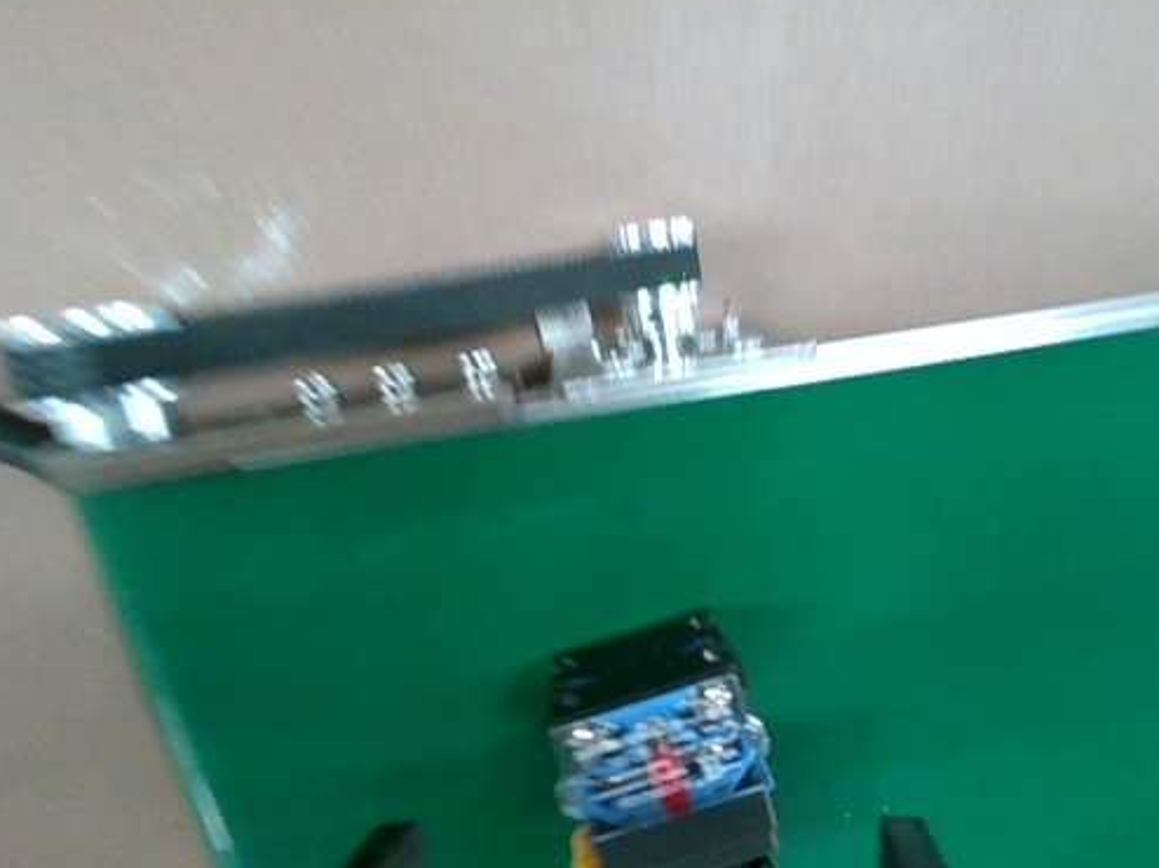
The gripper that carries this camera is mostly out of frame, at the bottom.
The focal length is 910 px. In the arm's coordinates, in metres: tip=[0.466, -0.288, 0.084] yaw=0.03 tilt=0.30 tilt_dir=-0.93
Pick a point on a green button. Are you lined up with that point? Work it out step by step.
Green button: pixel (669, 794)
Going straight down, the gripper lands at: (653, 844)
Error right in the image: about 0.003 m
Error up in the image: about 0.009 m
Image right, in the arm's axes = (cos(yaw), sin(yaw)) = (cos(0.03), sin(0.03)) = (1.000, 0.030)
Image up, in the arm's axes = (-sin(yaw), cos(yaw)) = (-0.030, 1.000)
Move = error right * image right + error up * image up = 0.003 * (1.000, 0.030) + 0.009 * (-0.030, 1.000) = (0.003, 0.009) m
Goal = tip + move = (0.466, -0.288) + (0.003, 0.009) = (0.469, -0.279) m
Length of the move = sqrt(0.003^2 + 0.009^2) = 0.009 m
Lined up (within 0.02 m)? 0.009 < 0.02, so yes
